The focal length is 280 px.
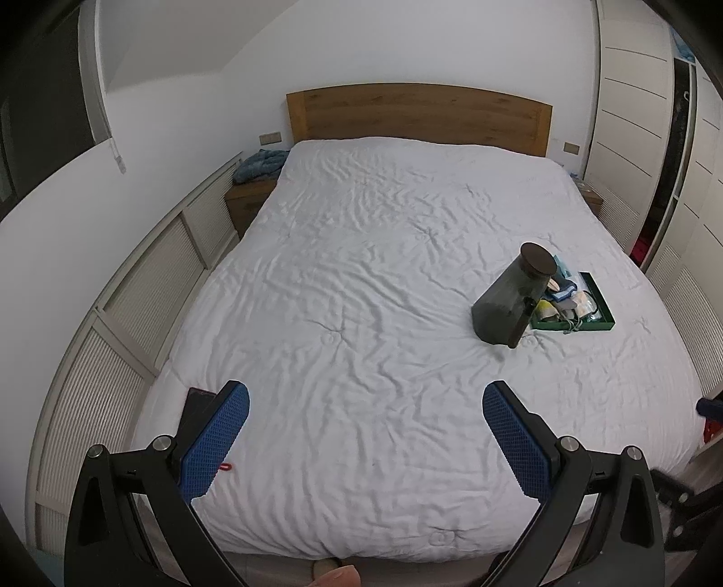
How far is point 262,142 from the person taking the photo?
1.719 metres

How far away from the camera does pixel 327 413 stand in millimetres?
508

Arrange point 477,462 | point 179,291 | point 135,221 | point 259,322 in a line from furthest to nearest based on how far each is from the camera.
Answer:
1. point 179,291
2. point 135,221
3. point 259,322
4. point 477,462

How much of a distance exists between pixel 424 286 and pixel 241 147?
1875 mm

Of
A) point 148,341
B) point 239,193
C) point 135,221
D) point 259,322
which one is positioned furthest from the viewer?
point 239,193

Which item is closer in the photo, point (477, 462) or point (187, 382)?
point (477, 462)

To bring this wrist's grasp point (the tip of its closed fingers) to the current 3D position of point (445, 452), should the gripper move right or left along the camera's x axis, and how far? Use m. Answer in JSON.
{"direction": "right", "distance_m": 0.149}

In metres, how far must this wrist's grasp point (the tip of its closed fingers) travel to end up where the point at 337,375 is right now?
0.448

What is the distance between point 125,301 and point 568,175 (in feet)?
7.911

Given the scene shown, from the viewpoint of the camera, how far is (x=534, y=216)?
3.173 feet

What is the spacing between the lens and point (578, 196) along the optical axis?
1077 millimetres

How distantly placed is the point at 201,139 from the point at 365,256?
1.366 metres

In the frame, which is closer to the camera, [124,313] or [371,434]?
[371,434]

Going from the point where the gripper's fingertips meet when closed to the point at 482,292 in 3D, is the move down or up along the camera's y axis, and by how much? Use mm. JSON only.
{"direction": "up", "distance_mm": 73}

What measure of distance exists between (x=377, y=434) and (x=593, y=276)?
0.867m

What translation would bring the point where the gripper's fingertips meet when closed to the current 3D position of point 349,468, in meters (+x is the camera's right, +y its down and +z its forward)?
(-0.023, 0.249, 0.305)

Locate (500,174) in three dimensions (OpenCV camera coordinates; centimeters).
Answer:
(71.0, -67.9, 119.7)

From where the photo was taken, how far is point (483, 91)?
1283 mm

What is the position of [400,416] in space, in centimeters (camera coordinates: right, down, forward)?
(7.2, 20.7, 49.7)

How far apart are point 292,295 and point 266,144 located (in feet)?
5.347

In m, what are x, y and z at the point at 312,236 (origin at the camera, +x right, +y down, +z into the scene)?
(-0.168, -0.238, 0.920)

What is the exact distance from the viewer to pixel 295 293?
73.0 centimetres

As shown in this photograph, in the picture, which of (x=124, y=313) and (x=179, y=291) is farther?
(x=179, y=291)

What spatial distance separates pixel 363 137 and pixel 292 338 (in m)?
1.409

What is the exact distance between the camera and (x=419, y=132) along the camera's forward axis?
1.572 metres

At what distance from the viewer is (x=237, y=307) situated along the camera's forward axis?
70.2 centimetres

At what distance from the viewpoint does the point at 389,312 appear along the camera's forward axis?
0.671 meters
